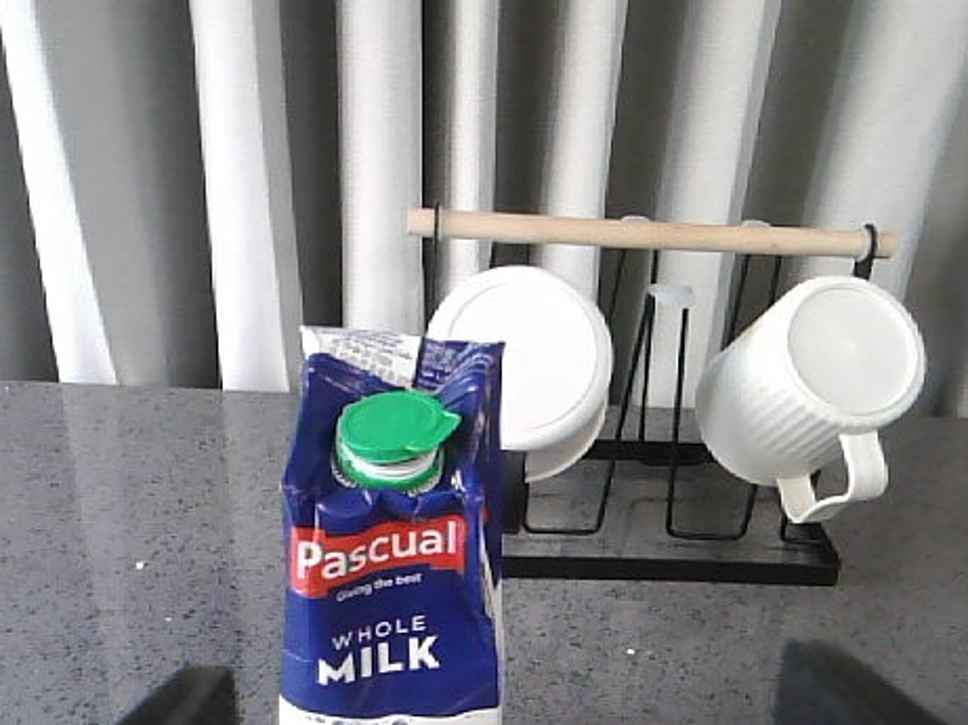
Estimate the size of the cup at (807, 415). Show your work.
Actual size ≈ 11.4 cm
Opposite edges: (745, 478), (908, 314)
Size in pixels = √((908 - 745)² + (478 - 314)²) = 231 px
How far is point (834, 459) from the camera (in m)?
0.492
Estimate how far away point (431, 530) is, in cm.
29.1
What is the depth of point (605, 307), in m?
0.674
